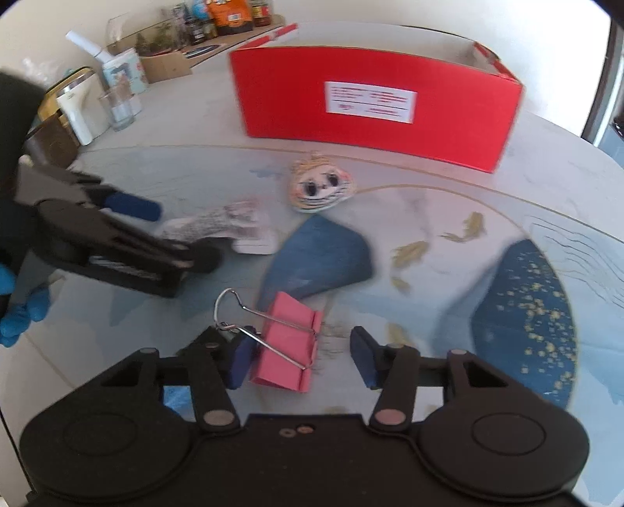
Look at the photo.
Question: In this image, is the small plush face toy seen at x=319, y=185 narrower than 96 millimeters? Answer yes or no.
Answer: Yes.

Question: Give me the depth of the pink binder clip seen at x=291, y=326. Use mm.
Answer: Looks like 138 millimeters.

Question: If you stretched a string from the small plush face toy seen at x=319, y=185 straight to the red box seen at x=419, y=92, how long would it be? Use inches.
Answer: Just about 4.9 inches.

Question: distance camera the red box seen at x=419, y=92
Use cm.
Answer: I'd say 20.4 centimeters.

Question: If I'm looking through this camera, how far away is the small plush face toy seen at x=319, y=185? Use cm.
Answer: Its depth is about 21.2 centimeters.

